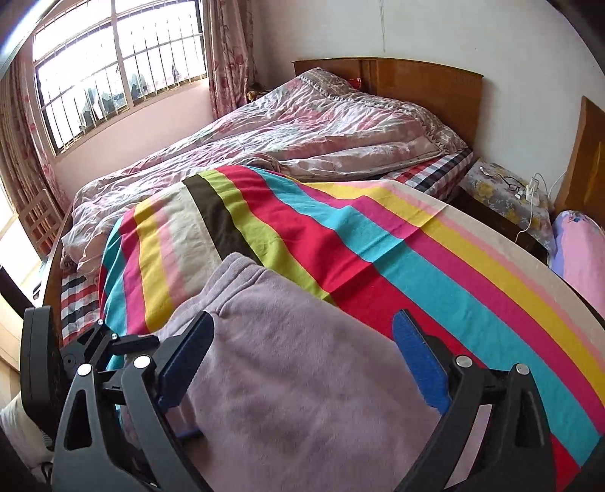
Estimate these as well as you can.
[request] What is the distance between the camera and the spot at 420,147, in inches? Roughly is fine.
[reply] ~36 in
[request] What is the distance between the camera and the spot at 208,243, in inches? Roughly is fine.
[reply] ~13 in
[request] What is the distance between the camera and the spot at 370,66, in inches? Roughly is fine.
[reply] ~45 in
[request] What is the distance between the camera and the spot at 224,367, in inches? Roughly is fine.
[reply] ~6 in
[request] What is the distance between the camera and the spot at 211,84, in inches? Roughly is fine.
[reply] ~62 in
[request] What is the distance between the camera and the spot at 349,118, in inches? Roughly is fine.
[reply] ~43 in
